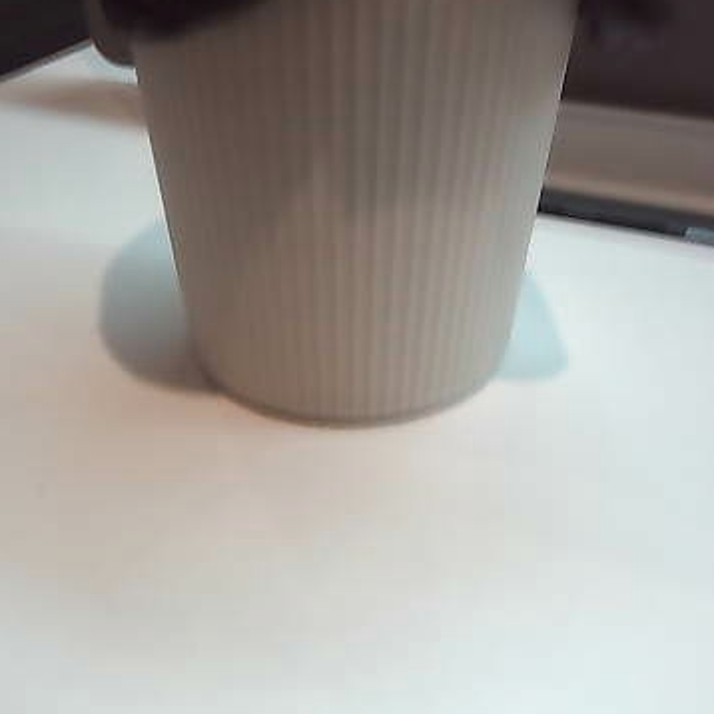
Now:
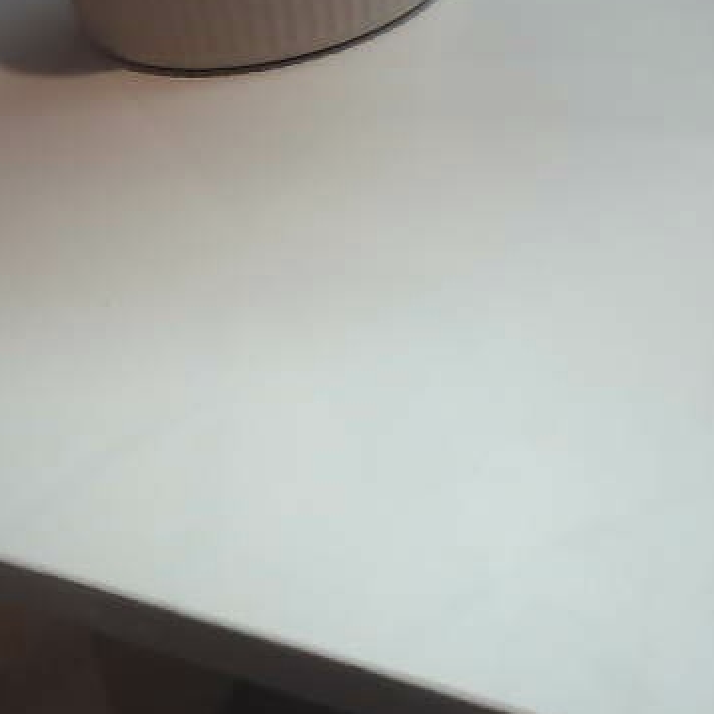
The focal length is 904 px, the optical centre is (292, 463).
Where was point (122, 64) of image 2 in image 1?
[223, 392]
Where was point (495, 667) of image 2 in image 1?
out of view
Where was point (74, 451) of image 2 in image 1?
out of view
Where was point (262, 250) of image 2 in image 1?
[322, 617]
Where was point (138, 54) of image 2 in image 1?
[239, 391]
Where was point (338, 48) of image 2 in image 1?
[399, 419]
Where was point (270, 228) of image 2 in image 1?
[330, 595]
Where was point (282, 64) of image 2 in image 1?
[353, 423]
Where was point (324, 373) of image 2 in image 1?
out of view
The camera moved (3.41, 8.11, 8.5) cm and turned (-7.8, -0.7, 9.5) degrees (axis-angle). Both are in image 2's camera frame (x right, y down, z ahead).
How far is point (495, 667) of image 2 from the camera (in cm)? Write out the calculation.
Same point in image 1: out of view, so can't triangulate
Depth ≈ 18.8 cm
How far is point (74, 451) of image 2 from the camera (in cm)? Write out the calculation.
Same point in image 1: out of view, so can't triangulate
Depth ≈ 25.3 cm
